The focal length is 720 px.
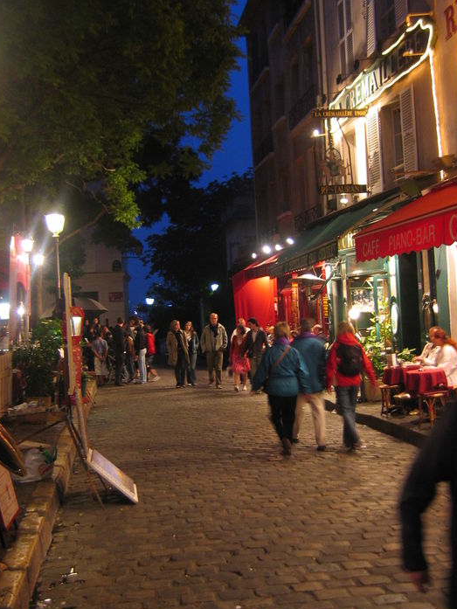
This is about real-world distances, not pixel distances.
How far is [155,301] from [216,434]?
130ft

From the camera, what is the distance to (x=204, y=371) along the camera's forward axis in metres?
27.3

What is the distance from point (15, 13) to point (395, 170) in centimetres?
819

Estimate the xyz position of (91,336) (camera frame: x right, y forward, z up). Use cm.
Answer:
(-469, 2466, -111)

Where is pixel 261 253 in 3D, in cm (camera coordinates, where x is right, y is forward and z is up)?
(126, 2740, 193)

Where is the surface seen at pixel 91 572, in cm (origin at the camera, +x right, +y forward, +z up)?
(-98, 518, -192)

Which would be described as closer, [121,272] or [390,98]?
[390,98]

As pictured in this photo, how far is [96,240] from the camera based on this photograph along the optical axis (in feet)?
97.8

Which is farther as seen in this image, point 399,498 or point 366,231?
point 366,231

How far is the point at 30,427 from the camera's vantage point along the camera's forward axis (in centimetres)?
1169

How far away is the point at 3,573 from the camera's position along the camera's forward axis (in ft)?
14.9

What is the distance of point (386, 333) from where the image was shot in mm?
14603

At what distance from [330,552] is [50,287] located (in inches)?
1472

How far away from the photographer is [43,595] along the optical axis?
15.7 feet

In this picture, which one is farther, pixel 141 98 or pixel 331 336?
pixel 331 336

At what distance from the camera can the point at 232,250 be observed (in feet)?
128

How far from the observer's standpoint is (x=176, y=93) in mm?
14581

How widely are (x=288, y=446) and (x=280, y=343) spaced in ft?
4.37

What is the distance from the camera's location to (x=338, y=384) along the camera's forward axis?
9419 millimetres

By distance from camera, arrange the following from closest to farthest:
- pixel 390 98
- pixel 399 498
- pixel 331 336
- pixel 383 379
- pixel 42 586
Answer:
pixel 399 498
pixel 42 586
pixel 383 379
pixel 390 98
pixel 331 336

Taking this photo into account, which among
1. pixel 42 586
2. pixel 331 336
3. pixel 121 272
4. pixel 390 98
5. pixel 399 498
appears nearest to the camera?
pixel 399 498

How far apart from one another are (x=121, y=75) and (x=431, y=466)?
12236 millimetres

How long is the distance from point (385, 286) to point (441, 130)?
4.19 m
